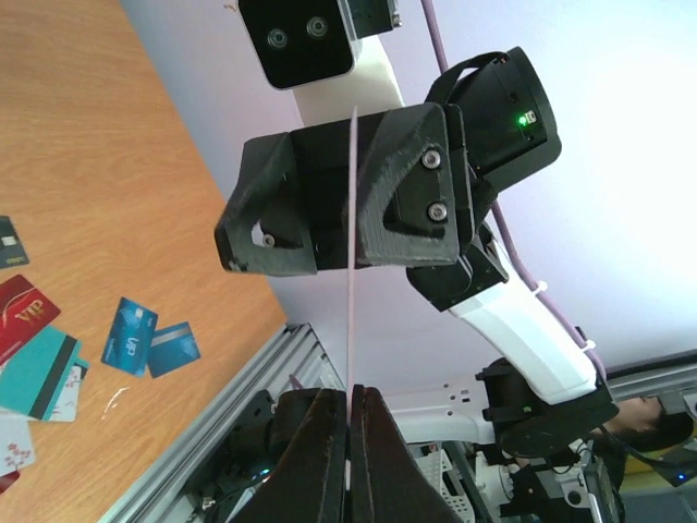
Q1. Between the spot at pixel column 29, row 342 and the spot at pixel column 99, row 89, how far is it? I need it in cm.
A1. Somewhere around 37.8 cm.

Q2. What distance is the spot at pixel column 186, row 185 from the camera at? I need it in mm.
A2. 686 mm or so.

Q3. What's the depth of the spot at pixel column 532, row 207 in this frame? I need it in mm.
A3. Somewhere near 661 mm.

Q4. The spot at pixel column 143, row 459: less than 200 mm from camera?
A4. No

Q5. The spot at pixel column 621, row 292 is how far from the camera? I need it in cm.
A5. Estimated at 66.8 cm.

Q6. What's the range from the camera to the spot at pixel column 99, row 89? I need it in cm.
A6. 59.6 cm, roughly.

